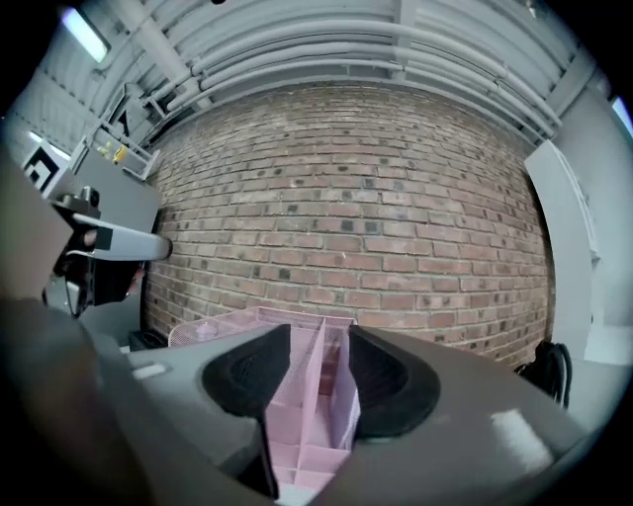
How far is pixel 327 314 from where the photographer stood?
44.3cm

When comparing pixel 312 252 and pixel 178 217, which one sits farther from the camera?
pixel 178 217

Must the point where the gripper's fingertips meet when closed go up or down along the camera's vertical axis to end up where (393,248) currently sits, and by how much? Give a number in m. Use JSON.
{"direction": "up", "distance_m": 0.063}

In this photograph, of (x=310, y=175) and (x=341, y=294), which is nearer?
(x=341, y=294)

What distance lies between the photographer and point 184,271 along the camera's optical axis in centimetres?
55.0

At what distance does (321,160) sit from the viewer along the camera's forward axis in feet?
1.85

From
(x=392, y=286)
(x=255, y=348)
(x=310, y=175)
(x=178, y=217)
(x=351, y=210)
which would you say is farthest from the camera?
(x=178, y=217)

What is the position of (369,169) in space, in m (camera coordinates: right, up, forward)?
(0.211, 0.324, 0.527)

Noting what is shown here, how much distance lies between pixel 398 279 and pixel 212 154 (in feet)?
3.70

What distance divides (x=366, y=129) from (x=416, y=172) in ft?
1.04

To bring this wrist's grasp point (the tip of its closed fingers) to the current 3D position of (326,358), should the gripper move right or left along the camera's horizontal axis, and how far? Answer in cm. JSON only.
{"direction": "right", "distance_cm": 4.1}

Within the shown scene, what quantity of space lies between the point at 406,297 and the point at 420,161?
1.868 feet

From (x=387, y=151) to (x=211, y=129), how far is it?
1189 millimetres

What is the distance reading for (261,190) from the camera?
571 mm

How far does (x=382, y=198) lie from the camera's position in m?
0.50

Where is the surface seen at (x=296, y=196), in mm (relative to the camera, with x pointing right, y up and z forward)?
(-73, 209, 541)

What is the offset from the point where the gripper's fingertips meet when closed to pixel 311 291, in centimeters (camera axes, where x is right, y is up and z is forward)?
(-0.8, -7.3, 35.8)

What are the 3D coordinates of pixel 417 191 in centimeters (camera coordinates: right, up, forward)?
(39.1, 23.2, 48.5)

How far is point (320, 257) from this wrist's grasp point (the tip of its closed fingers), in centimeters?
37.8

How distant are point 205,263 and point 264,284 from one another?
29.7cm

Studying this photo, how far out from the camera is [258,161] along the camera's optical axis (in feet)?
2.00

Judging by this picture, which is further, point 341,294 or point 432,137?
point 432,137

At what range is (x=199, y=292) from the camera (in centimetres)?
51.8

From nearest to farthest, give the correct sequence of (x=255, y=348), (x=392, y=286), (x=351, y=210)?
(x=255, y=348), (x=392, y=286), (x=351, y=210)

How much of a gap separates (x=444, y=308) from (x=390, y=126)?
83.4 cm

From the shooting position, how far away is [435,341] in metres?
0.38

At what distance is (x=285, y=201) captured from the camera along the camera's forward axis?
54.4 cm
